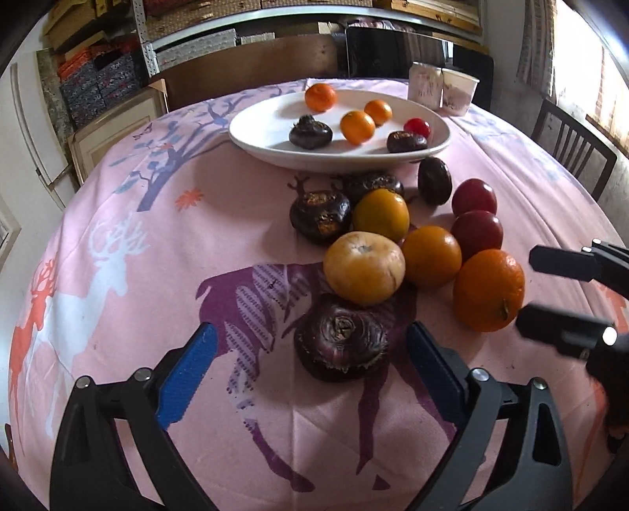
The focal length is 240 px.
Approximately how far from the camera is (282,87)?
431 millimetres

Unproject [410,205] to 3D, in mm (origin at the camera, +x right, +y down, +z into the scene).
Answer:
(81, -43, 182)

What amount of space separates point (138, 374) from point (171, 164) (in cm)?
28.8

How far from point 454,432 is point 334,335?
0.082 metres

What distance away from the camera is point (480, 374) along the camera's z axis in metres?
0.062

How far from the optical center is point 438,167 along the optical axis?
0.162 metres

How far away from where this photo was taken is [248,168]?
0.229 m

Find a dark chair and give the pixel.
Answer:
(574,149)

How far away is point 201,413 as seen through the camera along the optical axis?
9.8 cm

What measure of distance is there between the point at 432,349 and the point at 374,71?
1.230m

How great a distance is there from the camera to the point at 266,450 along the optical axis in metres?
0.086

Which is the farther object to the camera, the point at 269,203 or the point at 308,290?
the point at 269,203

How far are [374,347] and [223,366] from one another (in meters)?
0.079

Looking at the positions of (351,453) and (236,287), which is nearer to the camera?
(351,453)

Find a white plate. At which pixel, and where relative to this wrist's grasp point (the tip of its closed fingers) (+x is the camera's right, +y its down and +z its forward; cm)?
[274,153], offset (-2.8, -11.6, 4.4)

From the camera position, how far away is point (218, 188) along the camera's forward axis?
21.3cm

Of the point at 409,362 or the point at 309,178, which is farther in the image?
the point at 309,178

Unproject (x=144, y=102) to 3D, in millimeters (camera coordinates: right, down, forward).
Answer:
(-766, -722, 736)

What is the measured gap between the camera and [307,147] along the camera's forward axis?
0.224 meters
